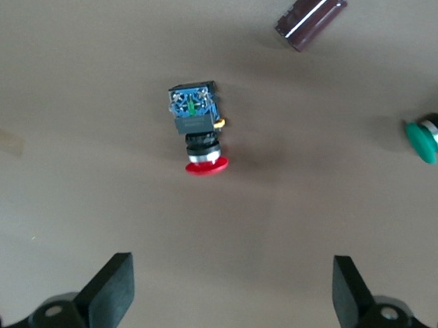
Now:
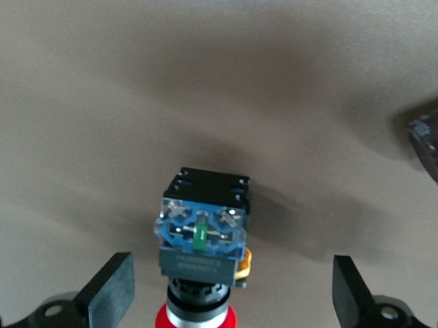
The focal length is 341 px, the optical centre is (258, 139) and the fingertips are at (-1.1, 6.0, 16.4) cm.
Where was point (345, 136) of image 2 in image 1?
[256, 46]
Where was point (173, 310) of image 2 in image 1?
[189, 153]
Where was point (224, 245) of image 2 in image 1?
[203, 109]
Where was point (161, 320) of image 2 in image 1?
[188, 164]
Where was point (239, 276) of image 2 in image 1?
[217, 126]
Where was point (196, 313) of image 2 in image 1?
[200, 150]
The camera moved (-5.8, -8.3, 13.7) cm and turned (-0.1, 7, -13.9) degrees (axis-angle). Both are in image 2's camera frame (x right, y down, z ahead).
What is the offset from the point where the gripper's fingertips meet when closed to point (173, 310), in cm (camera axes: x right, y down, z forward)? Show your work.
Same point in image 1: (189, 153)
Lens distortion: small
Without the rotation = (189, 153) rotated by (0.1, -7, 13.9) degrees = (143, 130)
Parallax in y = 130 − 310 = -180 px
Pixels from centre = 130 − 139 = -9 px
Depth = (focal length × move down − pixels from centre × move ahead) / parallax = (341 × (-8.3) − (-9) × 13.7) / (-180) = (-2830.3 − (-123.3)) / (-180) = -2707 / (-180) = 15.0 cm
Right of the camera = (x − centre x) × depth / focal length = (173 − 258) × 15.0 / 341 = -3.7 cm
Down from the camera = (y − centre y) × depth / focal length = (310 − 139) × 15.0 / 341 = 7.5 cm
From the fingertips = (right, down, depth) − fingertips = (-3.7, 7.5, 15.0) − (-1.1, 6.0, 16.4) = (-2.6, 1.5, -1.4) cm
Would the fingertips close on that exact spot? maybe
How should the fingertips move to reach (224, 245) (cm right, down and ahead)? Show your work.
Same point in image 1: (203, 109)
Lens distortion: small
Without the rotation = (203, 109) rotated by (0.1, -7, 13.9) degrees = (169, 90)
Parallax in y = 90 − 245 = -155 px
Pixels from centre = 90 − 139 = -49 px
Depth = (focal length × move down − pixels from centre × move ahead) / parallax = (341 × (-8.3) − (-49) × 13.7) / (-155) = (-2830.3 − (-671.3)) / (-155) = -2159 / (-155) = 13.9 cm
Right of the camera = (x − centre x) × depth / focal length = (224 − 258) × 13.9 / 341 = -1.4 cm
Down from the camera = (y − centre y) × depth / focal length = (245 − 139) × 13.9 / 341 = 4.3 cm
From the fingertips = (right, down, depth) − fingertips = (-1.4, 4.3, 13.9) − (-1.1, 6.0, 16.4) = (-0.3, -1.7, -2.5) cm
Would the fingertips close on that exact spot? no
